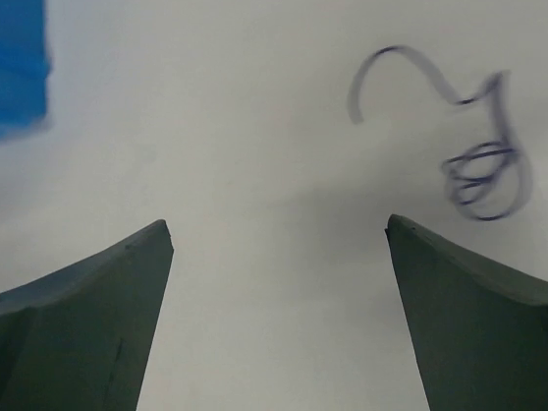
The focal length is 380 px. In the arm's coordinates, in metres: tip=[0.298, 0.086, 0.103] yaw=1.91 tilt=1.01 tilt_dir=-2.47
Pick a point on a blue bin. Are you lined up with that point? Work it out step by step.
Blue bin: at (8, 62)
Going straight down, the gripper lands at: (354, 215)
Error right in the picture ≈ -0.303 m
Error up in the picture ≈ 0.135 m
Picture right, in the arm's axes = (cos(yaw), sin(yaw)) = (cos(1.91), sin(1.91)) = (-0.333, 0.943)
Picture up, in the arm's axes = (-sin(yaw), cos(yaw)) = (-0.943, -0.333)
Move = error right · picture right + error up · picture up = -0.303 · (-0.333, 0.943) + 0.135 · (-0.943, -0.333) = (-0.026, -0.331) m
Goal = tip + move = (0.298, 0.086) + (-0.026, -0.331) = (0.272, -0.245) m
Distance to move = √((-0.026)² + (-0.331)²) = 0.332 m
Lined up (within 0.02 m)? 0.332 ≥ 0.02, so no
